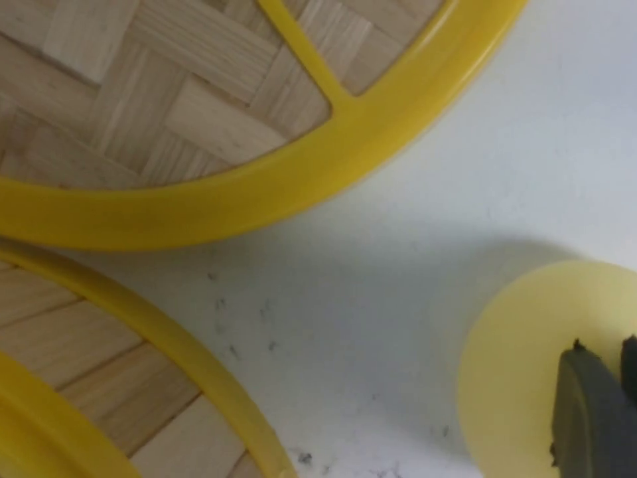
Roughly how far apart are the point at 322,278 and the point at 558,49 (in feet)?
0.258

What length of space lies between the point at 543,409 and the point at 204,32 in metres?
0.103

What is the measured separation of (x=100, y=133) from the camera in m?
0.140

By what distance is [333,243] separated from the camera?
15.2 centimetres

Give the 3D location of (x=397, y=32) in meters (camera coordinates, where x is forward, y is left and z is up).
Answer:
(0.125, -0.017, 0.043)

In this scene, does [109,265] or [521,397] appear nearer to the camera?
[521,397]

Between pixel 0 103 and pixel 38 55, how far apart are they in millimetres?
16

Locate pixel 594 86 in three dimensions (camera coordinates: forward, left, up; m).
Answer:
(0.136, -0.064, 0.035)

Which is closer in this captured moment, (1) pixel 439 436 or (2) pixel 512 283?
(2) pixel 512 283

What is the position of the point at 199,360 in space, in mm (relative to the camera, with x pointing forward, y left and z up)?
(152, 29, -30)

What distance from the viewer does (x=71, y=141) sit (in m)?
0.142

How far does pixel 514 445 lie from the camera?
0.120 metres

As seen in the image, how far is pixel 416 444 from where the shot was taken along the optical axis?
0.499 ft

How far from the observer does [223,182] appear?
0.138 meters

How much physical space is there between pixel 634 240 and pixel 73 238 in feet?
0.436

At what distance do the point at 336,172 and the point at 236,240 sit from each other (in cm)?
3.7

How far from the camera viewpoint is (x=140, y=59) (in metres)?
0.131

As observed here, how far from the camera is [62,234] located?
0.150 m

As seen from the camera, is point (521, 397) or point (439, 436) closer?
point (521, 397)

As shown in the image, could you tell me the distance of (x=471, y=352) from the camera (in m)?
0.129

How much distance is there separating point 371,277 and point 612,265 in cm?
5.6
